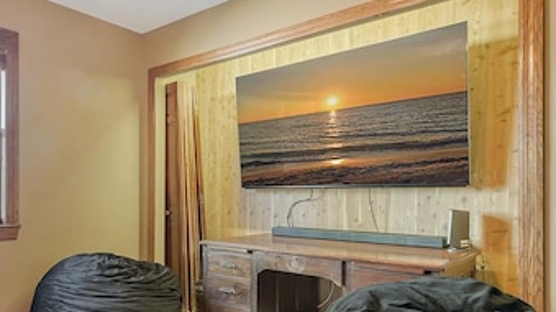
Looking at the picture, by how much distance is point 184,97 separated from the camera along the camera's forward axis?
3948 mm

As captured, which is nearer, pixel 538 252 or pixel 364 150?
pixel 538 252

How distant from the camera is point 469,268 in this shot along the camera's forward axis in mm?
2601

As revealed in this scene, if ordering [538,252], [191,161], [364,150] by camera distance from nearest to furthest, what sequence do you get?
[538,252] → [364,150] → [191,161]

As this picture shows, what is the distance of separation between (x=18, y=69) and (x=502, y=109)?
3.08 m

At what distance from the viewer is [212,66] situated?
3.83m

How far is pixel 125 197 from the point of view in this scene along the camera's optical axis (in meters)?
3.66

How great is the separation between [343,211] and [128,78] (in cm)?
216

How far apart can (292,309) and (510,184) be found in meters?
1.66

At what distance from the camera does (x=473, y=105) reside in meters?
2.80

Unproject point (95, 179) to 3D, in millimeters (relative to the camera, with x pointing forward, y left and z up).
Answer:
(3385, 1526, -194)

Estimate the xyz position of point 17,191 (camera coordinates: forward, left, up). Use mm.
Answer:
(2781, 1863, -245)

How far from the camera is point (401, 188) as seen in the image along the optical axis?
2958mm

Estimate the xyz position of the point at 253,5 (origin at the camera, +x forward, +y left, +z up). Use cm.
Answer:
(327, 21, 109)

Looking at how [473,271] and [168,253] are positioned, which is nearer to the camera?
[473,271]

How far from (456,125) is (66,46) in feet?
9.07

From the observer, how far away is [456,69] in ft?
8.66

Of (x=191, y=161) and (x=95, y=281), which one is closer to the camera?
(x=95, y=281)

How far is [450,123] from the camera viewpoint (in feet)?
8.77

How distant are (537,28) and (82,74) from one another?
2922 mm

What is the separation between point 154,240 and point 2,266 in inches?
53.3

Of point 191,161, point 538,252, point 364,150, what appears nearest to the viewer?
point 538,252

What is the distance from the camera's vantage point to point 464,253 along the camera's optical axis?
8.47 ft
